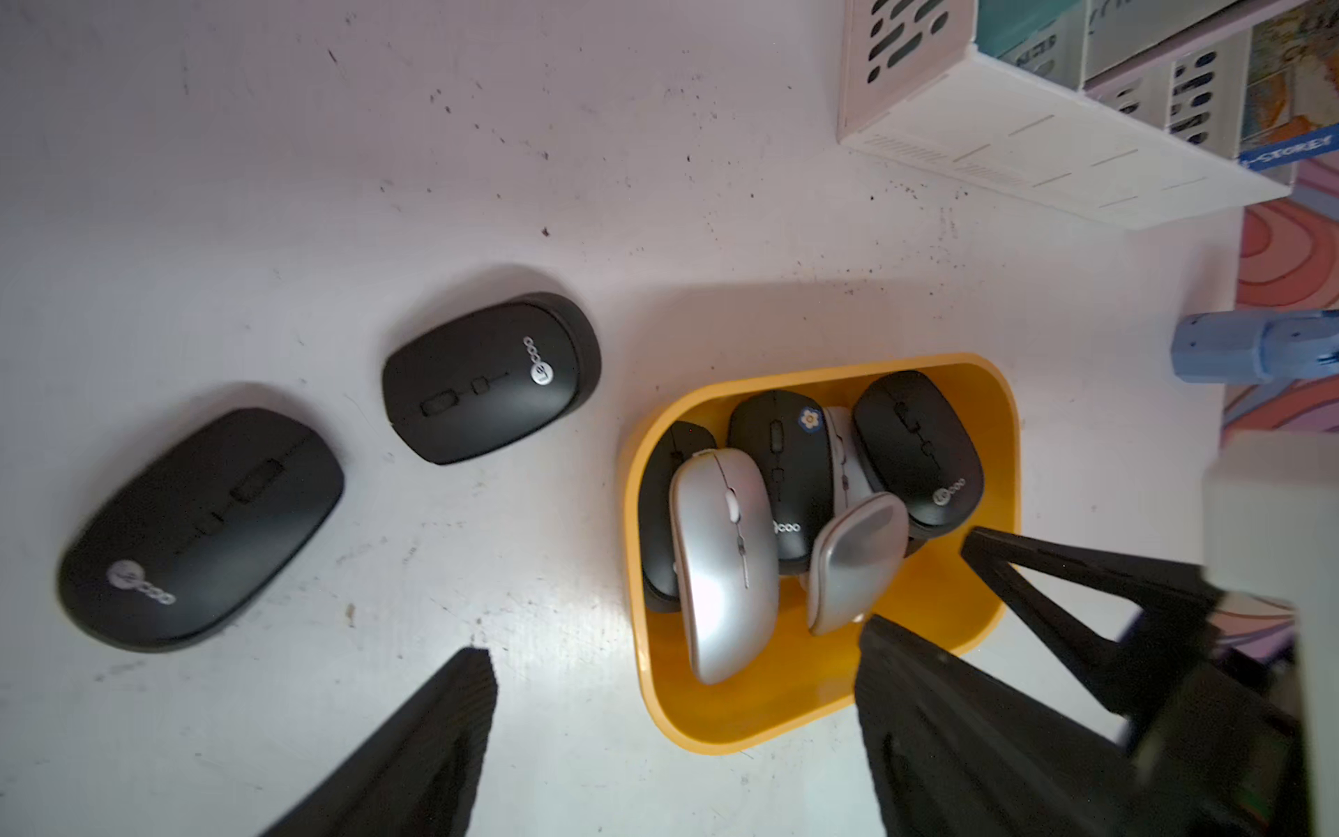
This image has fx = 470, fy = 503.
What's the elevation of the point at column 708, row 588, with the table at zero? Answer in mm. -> about 59mm
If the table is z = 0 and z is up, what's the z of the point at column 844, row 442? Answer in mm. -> about 35mm
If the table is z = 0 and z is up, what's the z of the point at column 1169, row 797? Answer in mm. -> about 190mm
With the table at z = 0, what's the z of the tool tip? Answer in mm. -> about 165mm
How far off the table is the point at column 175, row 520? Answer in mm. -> about 28mm
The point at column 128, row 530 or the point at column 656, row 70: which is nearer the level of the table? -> the point at column 656, row 70
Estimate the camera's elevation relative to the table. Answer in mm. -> about 250mm
